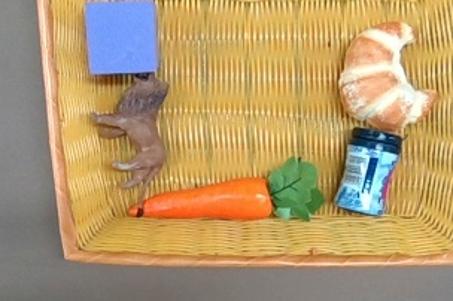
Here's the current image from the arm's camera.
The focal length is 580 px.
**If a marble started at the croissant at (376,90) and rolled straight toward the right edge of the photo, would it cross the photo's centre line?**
No.

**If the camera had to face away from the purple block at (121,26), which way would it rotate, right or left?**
Right.

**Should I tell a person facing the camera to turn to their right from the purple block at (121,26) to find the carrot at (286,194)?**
No.

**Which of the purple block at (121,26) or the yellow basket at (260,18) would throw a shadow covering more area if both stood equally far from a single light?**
The yellow basket.

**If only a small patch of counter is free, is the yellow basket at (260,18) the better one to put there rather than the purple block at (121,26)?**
No.

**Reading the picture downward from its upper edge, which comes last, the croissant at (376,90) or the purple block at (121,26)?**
The croissant.

